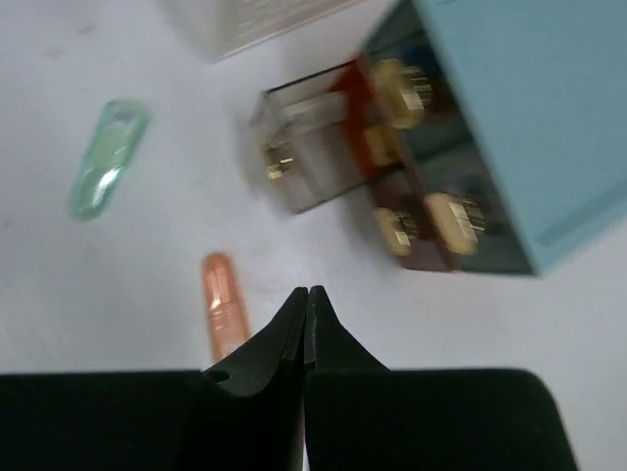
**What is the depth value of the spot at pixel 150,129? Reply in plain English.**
Around 30.3 centimetres.

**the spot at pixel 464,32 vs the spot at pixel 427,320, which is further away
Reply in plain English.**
The spot at pixel 427,320 lies farther out.

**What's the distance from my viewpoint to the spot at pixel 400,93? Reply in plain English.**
23.3 centimetres or so.

